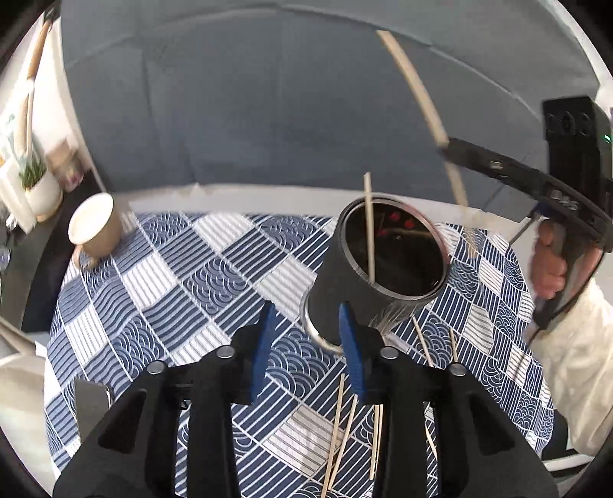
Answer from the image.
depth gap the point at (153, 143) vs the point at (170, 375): 24.6 cm
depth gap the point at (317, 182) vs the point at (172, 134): 12.0 cm
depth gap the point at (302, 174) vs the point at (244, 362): 33.2 cm
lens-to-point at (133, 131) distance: 28.2 cm
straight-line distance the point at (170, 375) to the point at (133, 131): 40.8 cm
